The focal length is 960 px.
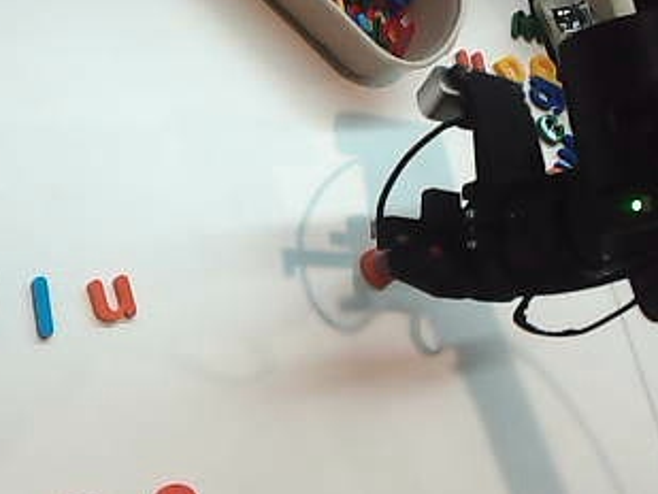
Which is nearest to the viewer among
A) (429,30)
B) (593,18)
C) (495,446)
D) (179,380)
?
(179,380)

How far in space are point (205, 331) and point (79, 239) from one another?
85 millimetres

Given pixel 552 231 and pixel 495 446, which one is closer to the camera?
pixel 552 231

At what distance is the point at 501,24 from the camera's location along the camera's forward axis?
761 mm

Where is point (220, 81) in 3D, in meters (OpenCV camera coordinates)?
(-0.068, -0.103, 0.600)

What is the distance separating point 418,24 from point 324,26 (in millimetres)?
81

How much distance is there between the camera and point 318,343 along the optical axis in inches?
22.55

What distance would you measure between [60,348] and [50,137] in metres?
0.119

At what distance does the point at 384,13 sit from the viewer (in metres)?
0.668

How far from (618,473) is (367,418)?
0.200 metres

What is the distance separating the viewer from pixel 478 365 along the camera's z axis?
24.84 inches

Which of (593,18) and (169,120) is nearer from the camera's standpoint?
(169,120)

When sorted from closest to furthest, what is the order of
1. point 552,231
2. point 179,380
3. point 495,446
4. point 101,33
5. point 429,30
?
point 552,231
point 179,380
point 101,33
point 495,446
point 429,30

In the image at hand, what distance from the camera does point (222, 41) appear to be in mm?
612

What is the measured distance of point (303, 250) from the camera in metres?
0.590

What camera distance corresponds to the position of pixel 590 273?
47.0 centimetres

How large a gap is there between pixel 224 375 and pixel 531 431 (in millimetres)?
220

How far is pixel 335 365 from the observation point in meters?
0.573

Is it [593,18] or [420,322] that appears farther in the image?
[593,18]

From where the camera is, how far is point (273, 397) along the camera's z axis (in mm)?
545

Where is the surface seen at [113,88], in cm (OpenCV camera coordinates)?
(-12.5, -9.2, 55.8)

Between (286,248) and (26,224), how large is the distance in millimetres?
157

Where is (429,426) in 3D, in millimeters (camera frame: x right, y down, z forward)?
(61, 110, 593)
